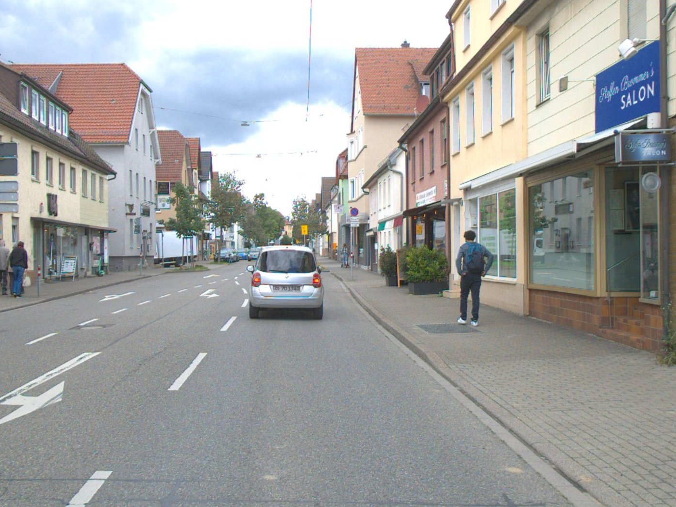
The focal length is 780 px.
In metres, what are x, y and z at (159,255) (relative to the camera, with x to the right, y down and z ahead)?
(-15.17, 0.19, 65.39)

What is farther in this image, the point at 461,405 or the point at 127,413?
the point at 461,405

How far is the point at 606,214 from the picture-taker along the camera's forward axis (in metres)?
12.3

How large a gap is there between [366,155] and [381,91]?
4.71 metres

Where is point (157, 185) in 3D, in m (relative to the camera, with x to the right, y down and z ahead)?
(-14.27, -5.15, 61.03)

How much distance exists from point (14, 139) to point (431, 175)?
51.7 ft

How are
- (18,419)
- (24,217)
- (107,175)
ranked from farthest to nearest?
(107,175) → (24,217) → (18,419)

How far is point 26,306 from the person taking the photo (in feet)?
72.2

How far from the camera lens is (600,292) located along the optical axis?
12.2 meters

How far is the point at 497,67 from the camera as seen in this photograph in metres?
18.0

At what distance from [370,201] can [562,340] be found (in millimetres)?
37309

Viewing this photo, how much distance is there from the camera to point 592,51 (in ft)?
41.7

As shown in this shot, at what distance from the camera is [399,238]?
119 feet

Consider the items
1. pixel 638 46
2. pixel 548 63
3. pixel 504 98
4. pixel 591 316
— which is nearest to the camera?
pixel 638 46

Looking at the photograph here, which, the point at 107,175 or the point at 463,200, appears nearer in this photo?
the point at 463,200

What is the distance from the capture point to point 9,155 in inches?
976

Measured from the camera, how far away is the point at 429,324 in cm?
1526

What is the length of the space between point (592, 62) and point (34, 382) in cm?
960

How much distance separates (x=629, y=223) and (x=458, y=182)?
1014cm

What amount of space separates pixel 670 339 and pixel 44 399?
24.3 ft

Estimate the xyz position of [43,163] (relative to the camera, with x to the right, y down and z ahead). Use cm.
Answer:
(-1258, -365, 3276)

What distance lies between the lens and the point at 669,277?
1006 centimetres

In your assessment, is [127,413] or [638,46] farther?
[638,46]
